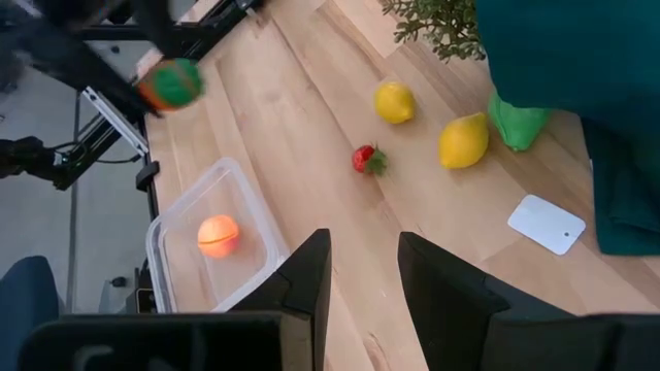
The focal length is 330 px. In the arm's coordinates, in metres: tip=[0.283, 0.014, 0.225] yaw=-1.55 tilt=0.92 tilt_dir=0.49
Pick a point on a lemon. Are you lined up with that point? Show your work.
Lemon: pixel (464, 137)
Where the gripper would land, going straight down: (474, 305)
Offset right in the image ~ 0.022 m (measured parallel to the ground, though from here the point appears left of the landing spot)
Offset up in the image ~ 0.141 m
Image right, in the arm's axes = (cos(yaw), sin(yaw)) = (cos(-1.55), sin(-1.55)) = (0.021, -1.000)
Image up, in the arm's axes = (-sin(yaw), cos(yaw)) = (1.000, 0.021)
Move = offset right * image right + offset up * image up = 0.022 * (0.021, -1.000) + 0.141 * (1.000, 0.021) = (0.141, -0.019) m
New position = tip + move = (0.283, 0.014) + (0.141, -0.019) = (0.424, -0.005) m
Length of the move = sqrt(0.141**2 + (-0.019)**2) = 0.142 m
Lined up (within 0.02 m)? 0.142 >= 0.02, so no
